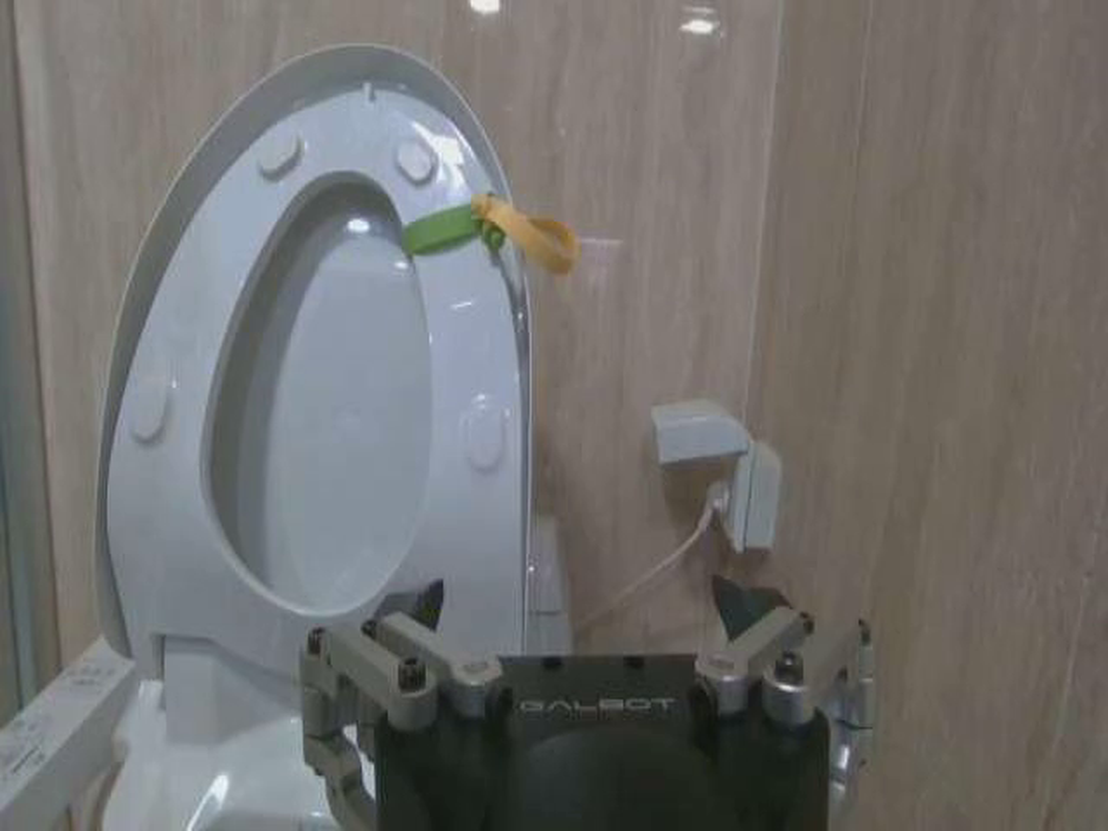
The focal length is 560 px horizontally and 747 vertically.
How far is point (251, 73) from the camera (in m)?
0.769
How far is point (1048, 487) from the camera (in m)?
0.314
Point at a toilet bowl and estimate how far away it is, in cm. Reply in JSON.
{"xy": [317, 442], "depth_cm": 55.4}
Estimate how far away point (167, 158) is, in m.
0.795
